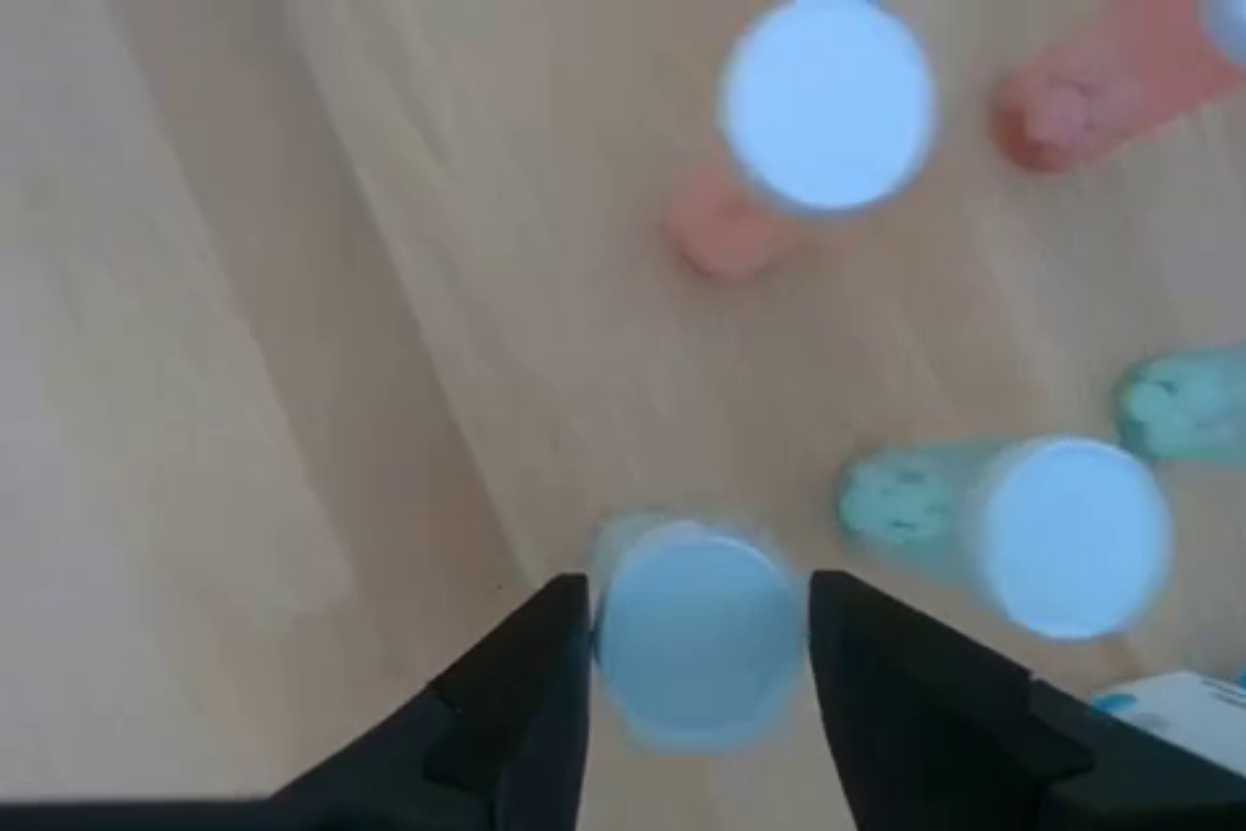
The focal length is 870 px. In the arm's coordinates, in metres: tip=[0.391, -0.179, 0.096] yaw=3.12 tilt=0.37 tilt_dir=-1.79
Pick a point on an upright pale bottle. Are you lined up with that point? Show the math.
Upright pale bottle: at (695, 640)
Going straight down, the gripper lands at: (707, 618)
Offset right in the picture ≈ -0.002 m
Offset up in the picture ≈ -0.002 m
Picture right, in the arm's axes = (cos(yaw), sin(yaw)) = (cos(3.12), sin(3.12)) = (-1.000, 0.022)
Picture up, in the arm's axes = (-sin(yaw), cos(yaw)) = (-0.022, -1.000)
Move = offset right · picture right + offset up · picture up = -0.002 · (-1.000, 0.022) + (-0.002) · (-0.022, -1.000) = (0.002, 0.002) m
Goal = tip + move = (0.391, -0.179) + (0.002, 0.002) = (0.393, -0.177) m
Distance to move = √(0.002² + 0.002²) = 0.003 m
Lined up (within 0.02 m)? 0.003 < 0.02, so yes
